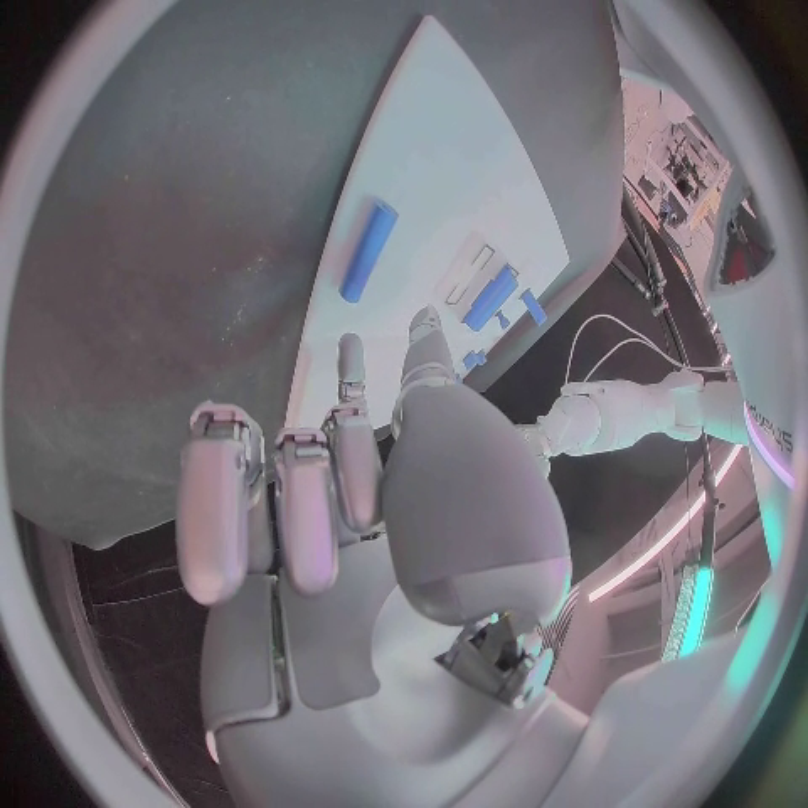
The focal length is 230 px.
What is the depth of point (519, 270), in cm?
23.4
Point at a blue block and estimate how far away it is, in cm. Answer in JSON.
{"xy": [382, 217], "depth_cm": 10.0}
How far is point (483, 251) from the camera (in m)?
0.16
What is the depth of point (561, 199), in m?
0.16
